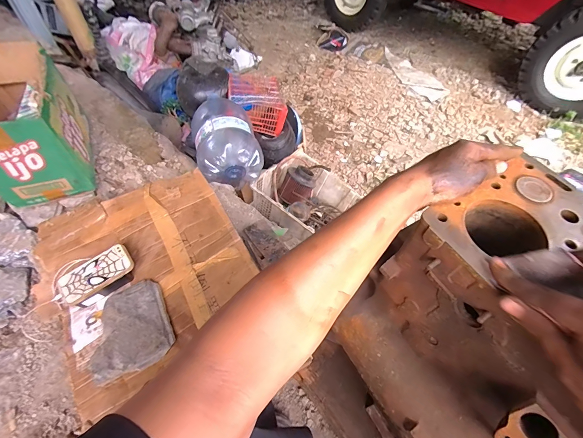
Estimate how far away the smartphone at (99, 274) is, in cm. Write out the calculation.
Opposite edges: (58, 295), (129, 253)
True size parallel to the image plane ≈ 20.1 cm
Size in pixels = sqrt((129 - 58)^2 + (295 - 253)^2) = 82 px
Focal length ≈ 280 px
Distance from the camera = focal length * true size / size in pixels = 280 * 20.1 / 82 = 68.6 cm
